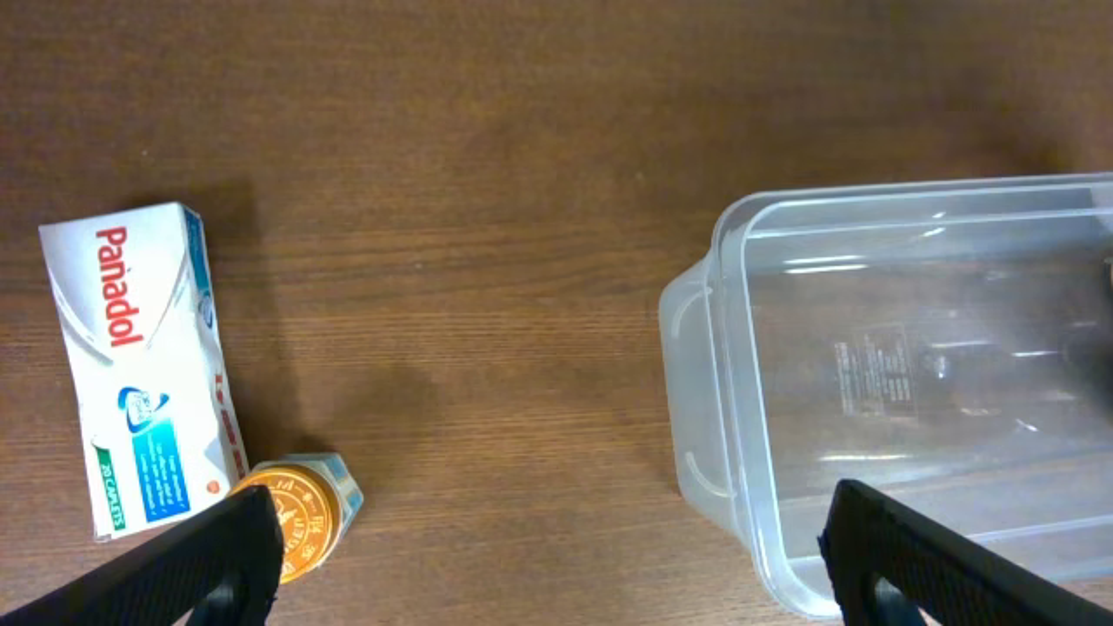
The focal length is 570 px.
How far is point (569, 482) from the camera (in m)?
0.26
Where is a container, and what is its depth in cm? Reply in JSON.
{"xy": [306, 479], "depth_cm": 18.9}
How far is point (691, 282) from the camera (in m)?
0.27
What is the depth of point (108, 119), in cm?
25.0
